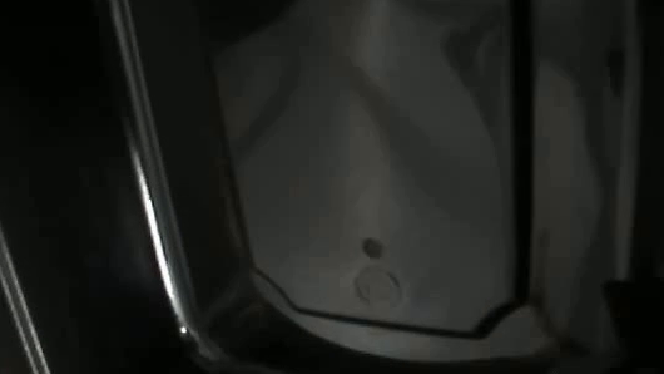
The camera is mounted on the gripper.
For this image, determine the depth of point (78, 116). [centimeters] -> 21.4 cm
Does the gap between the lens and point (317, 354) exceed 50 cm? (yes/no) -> No
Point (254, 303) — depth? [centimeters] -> 23.5 cm
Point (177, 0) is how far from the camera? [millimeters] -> 213 mm
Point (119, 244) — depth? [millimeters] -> 223 mm
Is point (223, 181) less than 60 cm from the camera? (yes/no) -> Yes
